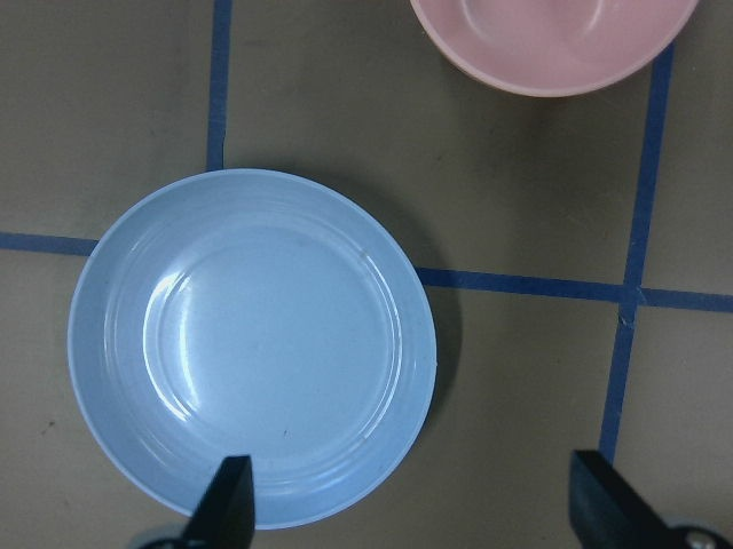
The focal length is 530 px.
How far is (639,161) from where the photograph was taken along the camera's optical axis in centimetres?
29.0

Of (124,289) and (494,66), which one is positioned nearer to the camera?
(494,66)

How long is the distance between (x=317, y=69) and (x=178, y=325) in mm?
164

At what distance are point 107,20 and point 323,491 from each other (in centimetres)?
29.2

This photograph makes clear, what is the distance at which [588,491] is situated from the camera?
0.134 m

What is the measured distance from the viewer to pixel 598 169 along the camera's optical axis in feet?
0.956

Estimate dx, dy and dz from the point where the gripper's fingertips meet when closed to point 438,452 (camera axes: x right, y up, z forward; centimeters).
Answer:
(2.9, -4.8, 15.5)

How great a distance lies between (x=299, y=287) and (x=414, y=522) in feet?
0.519

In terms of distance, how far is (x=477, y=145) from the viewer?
293 mm

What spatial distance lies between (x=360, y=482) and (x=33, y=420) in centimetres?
20.3

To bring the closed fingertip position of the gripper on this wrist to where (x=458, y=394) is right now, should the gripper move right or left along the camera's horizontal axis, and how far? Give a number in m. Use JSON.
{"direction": "right", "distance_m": 0.041}

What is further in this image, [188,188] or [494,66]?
[188,188]

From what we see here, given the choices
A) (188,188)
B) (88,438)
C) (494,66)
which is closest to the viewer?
(494,66)

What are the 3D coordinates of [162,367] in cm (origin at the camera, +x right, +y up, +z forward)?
(-12.0, -5.4, 30.9)

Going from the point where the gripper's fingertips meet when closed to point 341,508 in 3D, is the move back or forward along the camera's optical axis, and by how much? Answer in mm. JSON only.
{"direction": "forward", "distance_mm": 139}

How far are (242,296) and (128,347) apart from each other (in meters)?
0.071

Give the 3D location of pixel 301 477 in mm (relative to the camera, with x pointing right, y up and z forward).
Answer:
(-39, -119, 312)

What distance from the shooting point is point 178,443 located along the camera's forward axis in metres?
0.312

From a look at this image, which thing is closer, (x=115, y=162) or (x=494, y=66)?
(x=494, y=66)

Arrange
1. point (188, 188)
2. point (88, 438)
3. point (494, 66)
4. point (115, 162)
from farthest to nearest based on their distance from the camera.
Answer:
point (88, 438)
point (115, 162)
point (188, 188)
point (494, 66)

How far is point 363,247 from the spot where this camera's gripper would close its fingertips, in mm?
150

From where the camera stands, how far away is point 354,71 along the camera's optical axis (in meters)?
0.291

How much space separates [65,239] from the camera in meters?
0.310

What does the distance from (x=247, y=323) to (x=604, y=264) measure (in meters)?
0.204

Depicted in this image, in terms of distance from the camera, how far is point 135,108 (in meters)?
0.298

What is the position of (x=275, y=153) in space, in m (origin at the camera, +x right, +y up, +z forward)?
(-0.052, 0.068, 0.299)

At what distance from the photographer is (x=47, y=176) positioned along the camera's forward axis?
305mm
